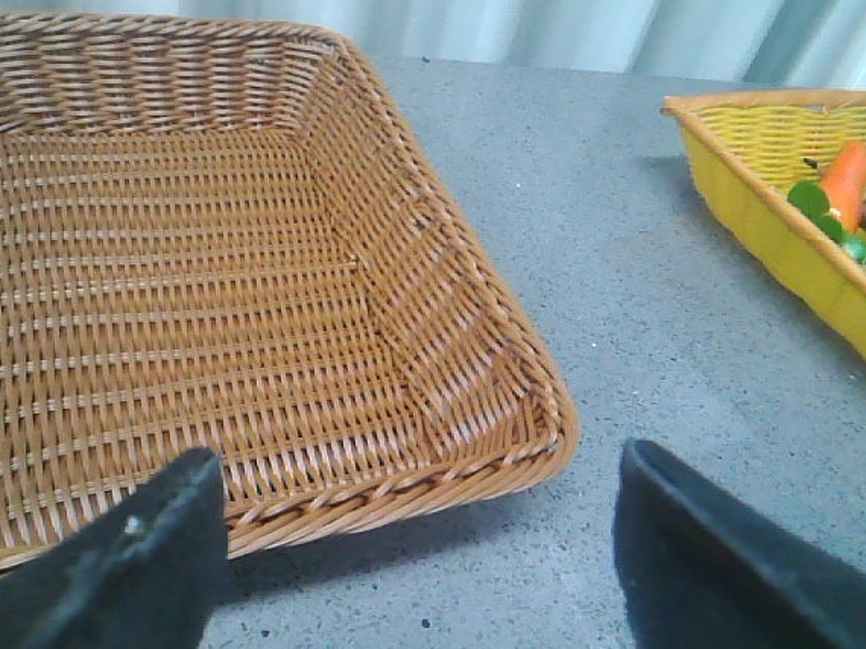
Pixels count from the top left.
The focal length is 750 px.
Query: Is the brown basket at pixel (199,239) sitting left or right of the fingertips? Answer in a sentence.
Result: From the hand's current position, the brown basket at pixel (199,239) is to the left.
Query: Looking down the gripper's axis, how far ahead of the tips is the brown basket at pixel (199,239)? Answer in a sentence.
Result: Only counting the approach direction, the brown basket at pixel (199,239) is forward of the fingertip plane by 0.277m.
